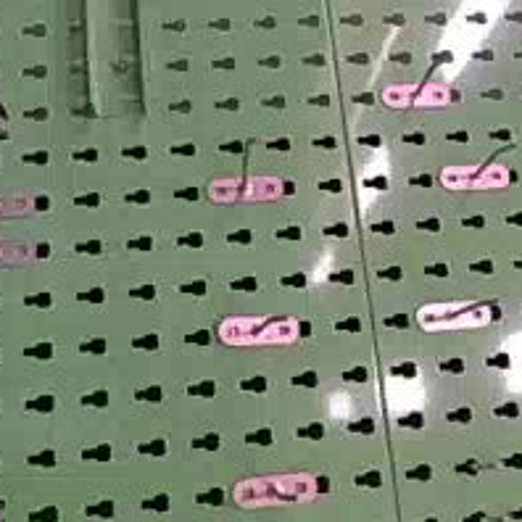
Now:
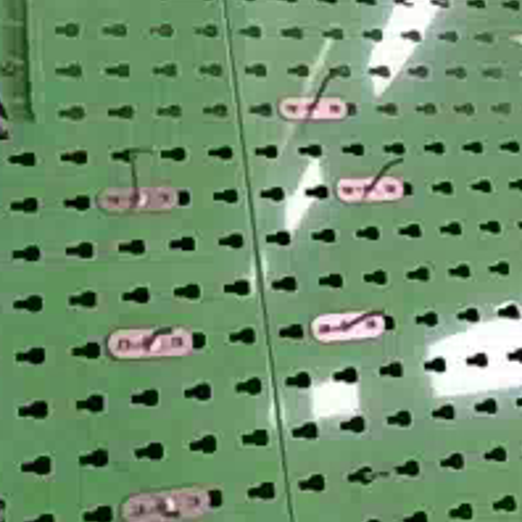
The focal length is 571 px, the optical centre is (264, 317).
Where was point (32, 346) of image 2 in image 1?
[147, 333]
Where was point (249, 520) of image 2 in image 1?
[355, 507]
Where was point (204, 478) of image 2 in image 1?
[311, 464]
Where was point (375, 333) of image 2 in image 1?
[482, 323]
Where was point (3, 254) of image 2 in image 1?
[119, 244]
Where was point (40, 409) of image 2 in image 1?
[155, 394]
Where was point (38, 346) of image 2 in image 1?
[152, 333]
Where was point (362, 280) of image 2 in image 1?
[467, 270]
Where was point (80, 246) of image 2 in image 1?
[190, 236]
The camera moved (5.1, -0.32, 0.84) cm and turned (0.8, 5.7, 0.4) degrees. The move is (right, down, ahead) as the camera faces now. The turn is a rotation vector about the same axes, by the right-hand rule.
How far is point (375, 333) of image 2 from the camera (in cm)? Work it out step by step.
Match in image 1: (482, 323)
Lens distortion: small
With the camera's turn undone = (482, 323) rotated by (-0.8, -5.7, -0.4) degrees = (419, 329)
Shift in x = 419 - 375 = 44 px
Pixels from centre = 419 - 264 = 155 px
Depth = (focal length * move right - pixels from centre * move ahead) / shift = (571 * 5.1 - 155 * 0.84) / 44 = (2912.1 - 130.2) / 44 = 2781.9 / 44 = 63.2 cm
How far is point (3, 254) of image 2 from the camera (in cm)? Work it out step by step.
Match in image 1: (119, 244)
Lens distortion: small
With the camera's turn undone = (119, 244) rotated by (-0.8, -5.7, -0.4) degrees = (57, 251)
Shift in x = 57 - 3 = 54 px
Pixels from centre = 57 - 264 = -207 px
Depth = (focal length * move right - pixels from centre * move ahead) / shift = (571 * 5.1 - (-207) * 0.84) / 54 = (2912.1 - (-173.88)) / 54 = 3085.98 / 54 = 57.1 cm
